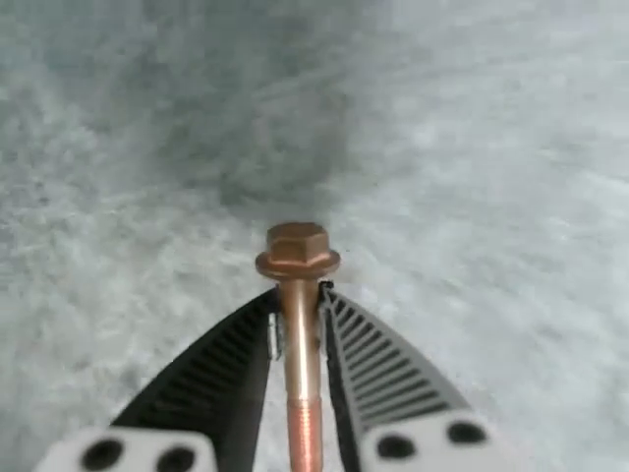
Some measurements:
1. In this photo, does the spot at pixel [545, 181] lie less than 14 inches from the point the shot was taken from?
Yes.
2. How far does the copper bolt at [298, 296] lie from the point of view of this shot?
4.8 inches.
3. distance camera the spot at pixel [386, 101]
5.5 inches.
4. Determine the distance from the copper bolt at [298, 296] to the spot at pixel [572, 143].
4.3 inches.
